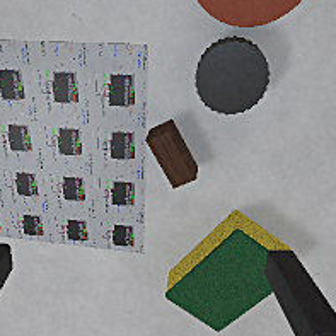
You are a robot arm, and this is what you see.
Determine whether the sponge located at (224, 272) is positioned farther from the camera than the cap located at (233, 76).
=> Yes
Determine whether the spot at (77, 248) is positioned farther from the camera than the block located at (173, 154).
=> Yes
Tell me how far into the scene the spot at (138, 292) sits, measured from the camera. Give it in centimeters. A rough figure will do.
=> 42 centimeters, roughly.
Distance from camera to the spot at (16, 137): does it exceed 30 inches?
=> No
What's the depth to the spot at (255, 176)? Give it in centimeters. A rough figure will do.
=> Estimated at 35 centimeters.
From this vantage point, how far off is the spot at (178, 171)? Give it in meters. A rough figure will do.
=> 0.32 meters from the camera.
